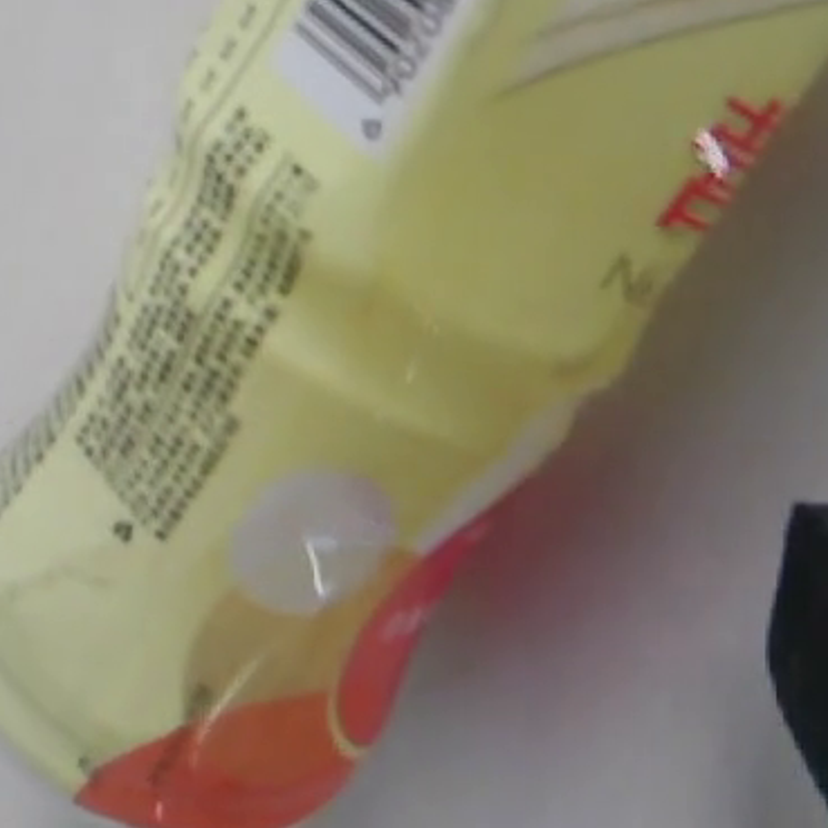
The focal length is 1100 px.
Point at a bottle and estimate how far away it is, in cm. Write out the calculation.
Location: (369, 315)
Opposite edges: (198, 52), (628, 353)
Apparent span = sqrt((628 - 198)**2 + (353 - 52)**2) = 525 px
True span ~ 5.7 cm
Depth = focal length * true span / apparent span = 1100 * 5.7 / 525 = 11.9 cm
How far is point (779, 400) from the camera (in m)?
0.144
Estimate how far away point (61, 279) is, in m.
0.212
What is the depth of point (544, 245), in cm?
10.6
